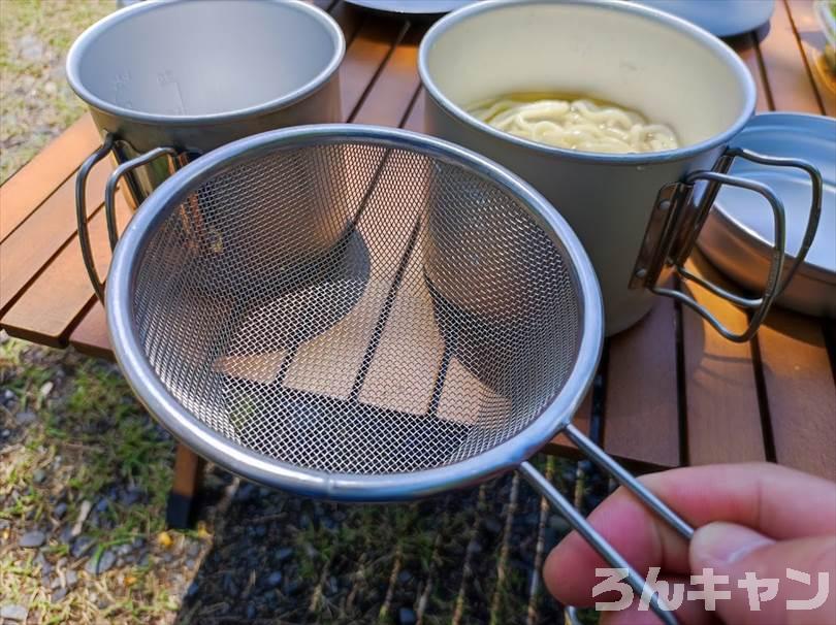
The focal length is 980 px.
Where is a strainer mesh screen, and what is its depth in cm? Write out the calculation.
Pixel: (356, 309)
Edge pixels: (136, 288), (579, 328)
Span in pixels = √((579 - 136)² + (328 - 288)²) = 445 px
True span ≈ 12.2 cm
Depth = focal length × true span / span in pixels = 980 × 12.2 / 445 = 26.9 cm
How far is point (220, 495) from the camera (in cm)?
38.1
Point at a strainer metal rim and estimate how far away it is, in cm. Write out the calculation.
Pixel: (320, 479)
Edge pixels: (109, 293), (597, 363)
Span in pixels = √((597 - 109)² + (363 - 293)²) = 493 px
True span ≈ 10.6 cm
Depth = focal length × true span / span in pixels = 980 × 10.6 / 493 = 21.1 cm
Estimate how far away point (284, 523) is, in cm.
37.6
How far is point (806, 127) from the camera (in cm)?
32.6
